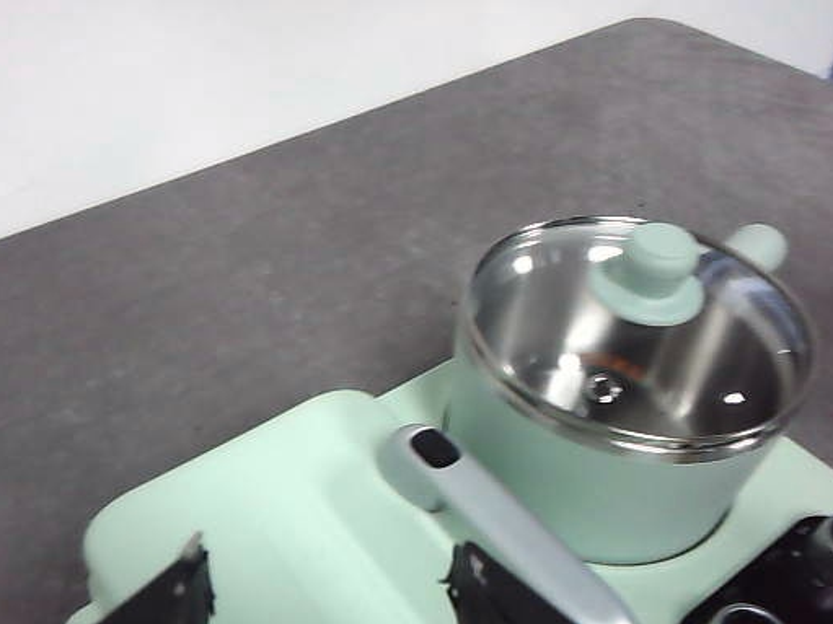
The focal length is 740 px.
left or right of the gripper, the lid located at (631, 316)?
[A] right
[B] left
A

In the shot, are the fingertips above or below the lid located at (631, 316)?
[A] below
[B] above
A

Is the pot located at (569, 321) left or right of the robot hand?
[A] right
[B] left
A

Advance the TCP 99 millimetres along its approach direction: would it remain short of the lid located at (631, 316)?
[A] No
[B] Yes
B

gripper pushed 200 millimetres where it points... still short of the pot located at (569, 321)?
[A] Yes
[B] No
A

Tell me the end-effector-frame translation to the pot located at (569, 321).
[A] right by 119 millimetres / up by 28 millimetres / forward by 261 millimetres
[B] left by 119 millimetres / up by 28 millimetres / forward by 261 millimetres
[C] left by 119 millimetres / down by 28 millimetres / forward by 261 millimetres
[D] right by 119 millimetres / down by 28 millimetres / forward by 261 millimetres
D

